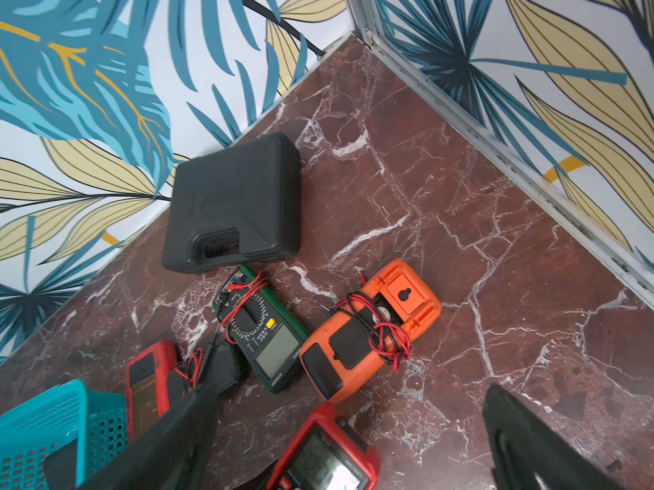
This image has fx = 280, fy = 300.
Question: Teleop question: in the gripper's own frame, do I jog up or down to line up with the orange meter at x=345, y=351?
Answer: down

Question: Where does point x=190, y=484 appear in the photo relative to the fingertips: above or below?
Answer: below

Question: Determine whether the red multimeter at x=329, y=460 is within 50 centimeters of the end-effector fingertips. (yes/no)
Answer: yes

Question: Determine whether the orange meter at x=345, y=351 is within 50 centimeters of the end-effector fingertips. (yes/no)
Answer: yes

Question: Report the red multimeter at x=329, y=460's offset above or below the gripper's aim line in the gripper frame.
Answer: 19.7 centimeters down

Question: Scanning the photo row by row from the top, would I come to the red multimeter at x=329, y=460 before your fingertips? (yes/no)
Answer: no

